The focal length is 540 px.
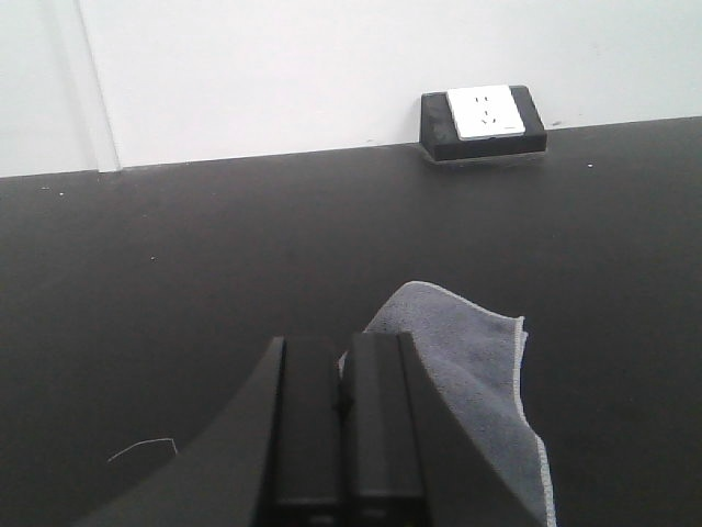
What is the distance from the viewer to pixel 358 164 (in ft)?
2.387

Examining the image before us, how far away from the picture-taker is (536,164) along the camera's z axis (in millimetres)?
687

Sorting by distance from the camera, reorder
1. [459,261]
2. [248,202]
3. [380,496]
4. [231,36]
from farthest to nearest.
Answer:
[231,36] → [248,202] → [459,261] → [380,496]

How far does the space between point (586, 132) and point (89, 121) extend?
2.269 feet

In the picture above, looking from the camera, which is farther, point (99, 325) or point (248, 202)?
point (248, 202)

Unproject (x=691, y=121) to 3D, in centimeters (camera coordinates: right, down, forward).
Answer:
(51.6, -17.5, 79.7)

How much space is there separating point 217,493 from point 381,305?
369 millimetres

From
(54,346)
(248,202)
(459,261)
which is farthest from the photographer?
(248,202)

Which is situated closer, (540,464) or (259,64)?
(540,464)

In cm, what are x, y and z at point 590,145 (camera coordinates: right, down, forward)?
(33.9, -12.8, 73.3)

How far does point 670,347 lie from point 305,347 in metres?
0.351

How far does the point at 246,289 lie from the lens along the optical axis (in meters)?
0.467

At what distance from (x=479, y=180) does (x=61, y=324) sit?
1.530 feet

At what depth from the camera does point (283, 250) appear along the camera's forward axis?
526mm

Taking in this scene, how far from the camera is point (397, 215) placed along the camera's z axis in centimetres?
57.9

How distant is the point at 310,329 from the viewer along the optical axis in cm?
41.0

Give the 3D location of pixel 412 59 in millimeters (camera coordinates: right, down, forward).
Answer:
(102, -248, 745)

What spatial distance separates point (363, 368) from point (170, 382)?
0.991 feet

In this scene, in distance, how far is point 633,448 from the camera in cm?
29.8

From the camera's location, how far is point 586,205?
57.0 cm

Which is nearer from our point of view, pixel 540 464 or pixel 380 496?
pixel 380 496

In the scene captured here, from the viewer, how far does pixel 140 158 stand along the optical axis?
0.769 meters

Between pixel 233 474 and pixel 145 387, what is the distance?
324 mm
